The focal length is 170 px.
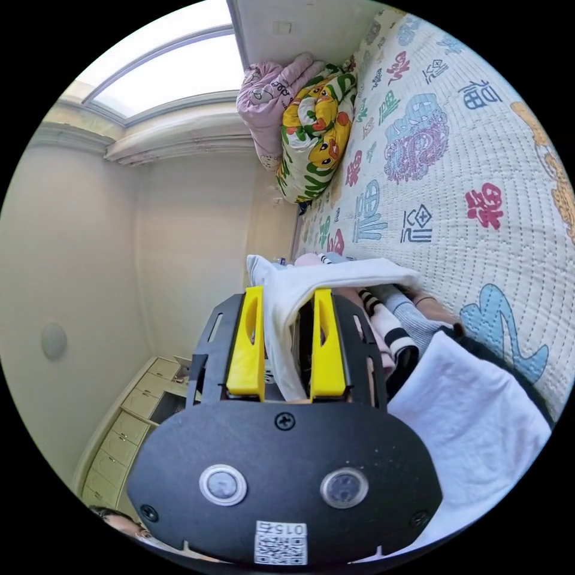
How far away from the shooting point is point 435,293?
245 millimetres

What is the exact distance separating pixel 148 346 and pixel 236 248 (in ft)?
10.317

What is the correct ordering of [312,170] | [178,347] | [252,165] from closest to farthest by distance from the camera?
1. [312,170]
2. [252,165]
3. [178,347]

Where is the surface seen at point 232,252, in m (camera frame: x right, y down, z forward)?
(-0.926, -0.686, 2.610)

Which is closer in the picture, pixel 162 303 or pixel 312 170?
pixel 312 170

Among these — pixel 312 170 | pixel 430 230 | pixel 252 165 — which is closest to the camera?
pixel 430 230

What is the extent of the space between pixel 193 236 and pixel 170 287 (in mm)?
1066

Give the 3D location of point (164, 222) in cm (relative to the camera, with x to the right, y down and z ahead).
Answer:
(-222.5, -128.3, 238.4)

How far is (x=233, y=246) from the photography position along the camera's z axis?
257.9cm

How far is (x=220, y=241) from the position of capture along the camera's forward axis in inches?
100.25

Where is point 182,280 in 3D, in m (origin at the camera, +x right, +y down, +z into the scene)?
(-1.929, -0.263, 2.723)

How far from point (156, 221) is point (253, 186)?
1.902 m

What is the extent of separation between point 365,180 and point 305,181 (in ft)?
2.204

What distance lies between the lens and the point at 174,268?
2644 millimetres

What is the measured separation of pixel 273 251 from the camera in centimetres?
257.9

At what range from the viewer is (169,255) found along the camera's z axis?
8.436 feet

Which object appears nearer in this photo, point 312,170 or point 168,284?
point 312,170

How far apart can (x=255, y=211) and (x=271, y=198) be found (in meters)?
0.310

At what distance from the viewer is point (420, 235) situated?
0.285 meters

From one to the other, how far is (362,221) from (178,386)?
13.035ft

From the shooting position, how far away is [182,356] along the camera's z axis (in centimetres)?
321.2

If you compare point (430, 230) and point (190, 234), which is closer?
point (430, 230)

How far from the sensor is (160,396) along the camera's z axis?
7.828 feet
